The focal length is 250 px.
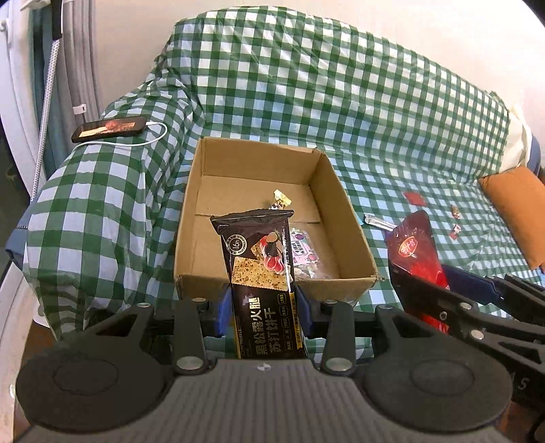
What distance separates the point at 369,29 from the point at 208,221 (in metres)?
0.879

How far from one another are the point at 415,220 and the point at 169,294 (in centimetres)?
37.7

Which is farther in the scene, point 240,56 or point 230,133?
point 230,133

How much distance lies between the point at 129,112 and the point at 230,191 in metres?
0.314

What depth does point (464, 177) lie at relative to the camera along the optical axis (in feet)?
2.796

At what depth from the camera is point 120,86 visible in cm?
81.7

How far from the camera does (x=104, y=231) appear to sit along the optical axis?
0.305 metres

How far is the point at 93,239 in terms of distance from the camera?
286mm

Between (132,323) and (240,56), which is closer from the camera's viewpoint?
(132,323)

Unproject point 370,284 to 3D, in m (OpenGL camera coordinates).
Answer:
(0.151, -0.082, -0.338)

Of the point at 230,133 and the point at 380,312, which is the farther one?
the point at 230,133

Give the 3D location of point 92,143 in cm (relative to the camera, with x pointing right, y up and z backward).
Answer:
(-32.6, 15.9, -37.7)

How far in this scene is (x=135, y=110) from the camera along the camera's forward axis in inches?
19.55

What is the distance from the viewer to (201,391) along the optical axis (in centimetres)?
4.8

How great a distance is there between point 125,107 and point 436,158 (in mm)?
1078

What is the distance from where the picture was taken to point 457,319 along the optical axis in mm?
90

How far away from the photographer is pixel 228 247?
15.1 cm

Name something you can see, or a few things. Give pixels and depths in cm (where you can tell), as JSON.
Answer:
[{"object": "glossy black cracker packet", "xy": [262, 272], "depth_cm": 14.7}, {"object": "small gold-wrapped candy", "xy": [281, 199], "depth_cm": 50.0}, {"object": "pale clear sachet", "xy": [305, 254]}]
